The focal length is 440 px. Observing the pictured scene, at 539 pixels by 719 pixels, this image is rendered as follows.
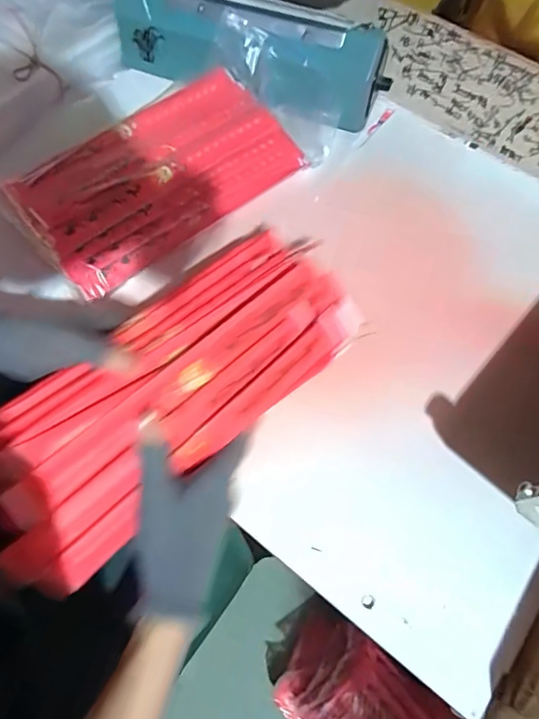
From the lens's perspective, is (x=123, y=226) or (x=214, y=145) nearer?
(x=123, y=226)

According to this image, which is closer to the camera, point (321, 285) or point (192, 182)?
point (321, 285)

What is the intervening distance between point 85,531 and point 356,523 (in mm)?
216

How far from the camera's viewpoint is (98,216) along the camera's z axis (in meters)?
0.41

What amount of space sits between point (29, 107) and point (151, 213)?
22.6 centimetres

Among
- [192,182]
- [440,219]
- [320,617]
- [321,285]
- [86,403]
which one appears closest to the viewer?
[86,403]

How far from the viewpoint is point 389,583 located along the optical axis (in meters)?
0.34

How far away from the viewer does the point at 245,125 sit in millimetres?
461

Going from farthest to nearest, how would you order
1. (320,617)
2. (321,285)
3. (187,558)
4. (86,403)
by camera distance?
(320,617) → (321,285) → (86,403) → (187,558)

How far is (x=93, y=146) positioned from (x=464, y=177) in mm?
430

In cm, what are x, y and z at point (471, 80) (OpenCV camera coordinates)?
(21.1, -29.5, 50.1)

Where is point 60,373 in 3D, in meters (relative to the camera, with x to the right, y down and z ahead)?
(-0.160, 0.012, 0.319)

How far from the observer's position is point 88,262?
39.3 centimetres

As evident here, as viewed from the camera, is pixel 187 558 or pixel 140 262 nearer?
pixel 187 558

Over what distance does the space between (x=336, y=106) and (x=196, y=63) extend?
169 mm

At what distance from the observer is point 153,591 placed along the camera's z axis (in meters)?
0.26

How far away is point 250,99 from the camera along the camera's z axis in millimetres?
485

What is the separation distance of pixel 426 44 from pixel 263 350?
405 millimetres

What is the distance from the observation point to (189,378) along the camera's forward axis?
0.31 metres

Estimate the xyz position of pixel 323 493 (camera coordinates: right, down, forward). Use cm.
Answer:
(4.5, 11.9, 38.1)

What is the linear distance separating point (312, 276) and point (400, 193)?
11.71 inches

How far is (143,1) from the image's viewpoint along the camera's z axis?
49.8 cm

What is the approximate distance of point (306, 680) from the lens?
2.248 ft
